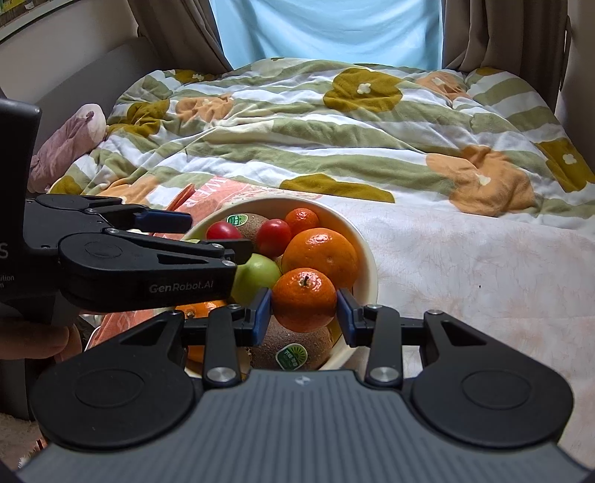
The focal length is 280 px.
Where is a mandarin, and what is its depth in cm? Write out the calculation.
Location: (323, 250)
Opposite edges: (287, 245), (358, 266)
Size in pixels = sqrt((358 - 287)**2 + (266 - 245)**2) = 74 px
True size ~ 5.8 cm
Distance from the camera = focal length * true size / size in pixels = 280 * 5.8 / 74 = 21.9 cm
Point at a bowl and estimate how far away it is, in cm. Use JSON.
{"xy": [271, 207], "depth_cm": 28.6}
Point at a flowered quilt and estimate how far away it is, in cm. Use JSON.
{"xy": [476, 143], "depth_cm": 59.9}
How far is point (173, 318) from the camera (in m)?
0.088
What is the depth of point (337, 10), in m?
1.028
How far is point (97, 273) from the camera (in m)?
0.081
